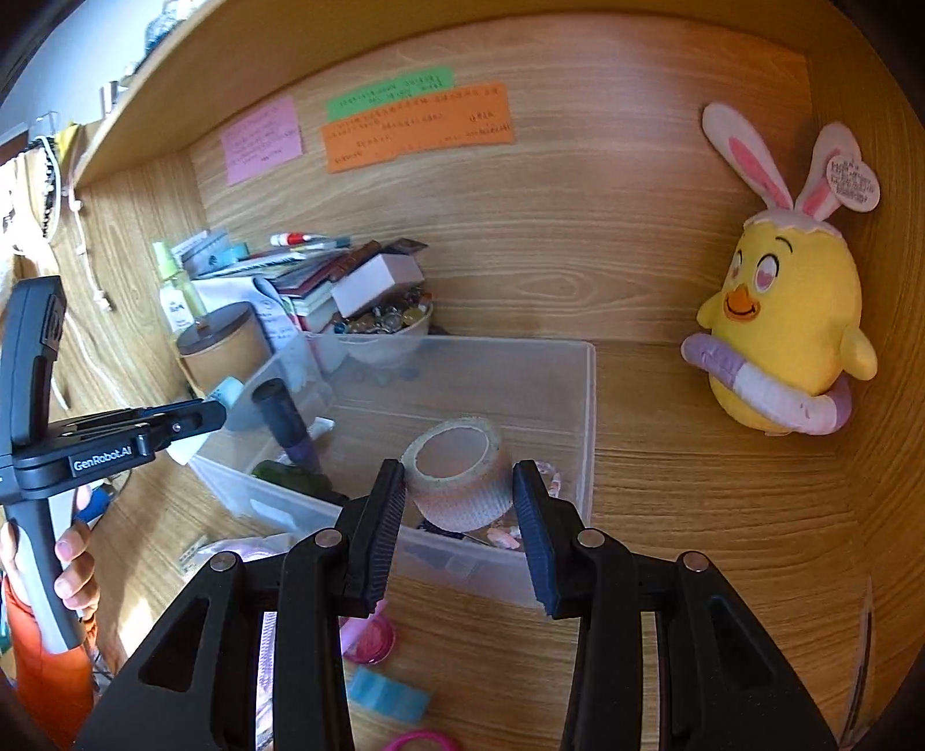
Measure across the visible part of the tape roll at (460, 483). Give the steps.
Physical span ≈ 4.1 cm
Edges: (451, 419), (468, 532)
Span in pixels = √((468 - 451)² + (532 - 419)²) = 114 px
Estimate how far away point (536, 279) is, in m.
0.35
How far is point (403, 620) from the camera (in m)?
0.17
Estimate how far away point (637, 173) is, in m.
0.25
